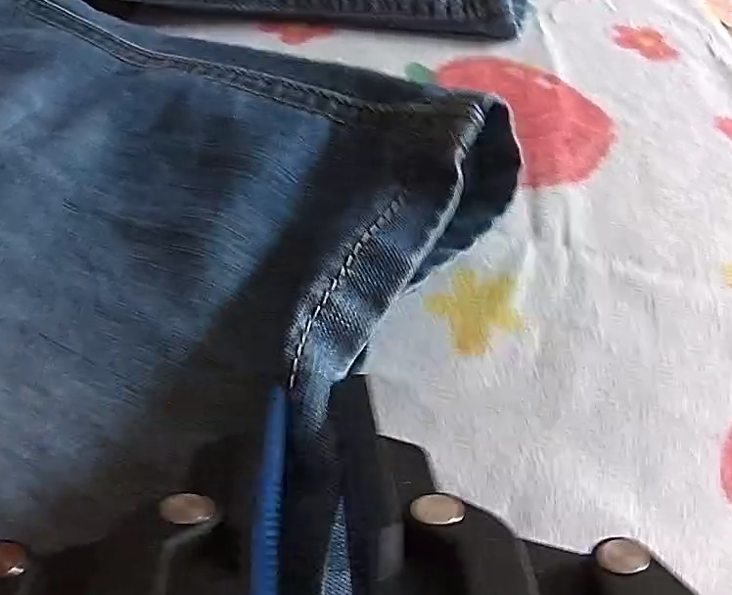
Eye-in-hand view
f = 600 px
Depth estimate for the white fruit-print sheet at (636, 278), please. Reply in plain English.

Around 184 mm.

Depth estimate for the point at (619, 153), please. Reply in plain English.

Around 221 mm.

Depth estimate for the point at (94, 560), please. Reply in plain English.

Around 66 mm.

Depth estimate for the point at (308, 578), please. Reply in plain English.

Around 106 mm.

